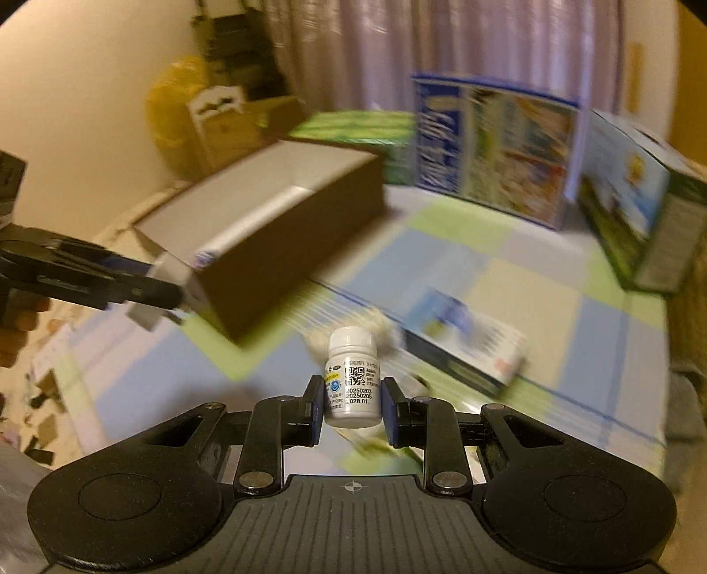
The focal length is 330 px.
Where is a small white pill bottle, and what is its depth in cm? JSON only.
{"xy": [352, 371], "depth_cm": 13.5}
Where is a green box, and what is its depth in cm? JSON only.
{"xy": [619, 200], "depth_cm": 36.2}
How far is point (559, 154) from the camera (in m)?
0.39
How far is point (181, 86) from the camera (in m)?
1.17
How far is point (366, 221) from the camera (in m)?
0.52
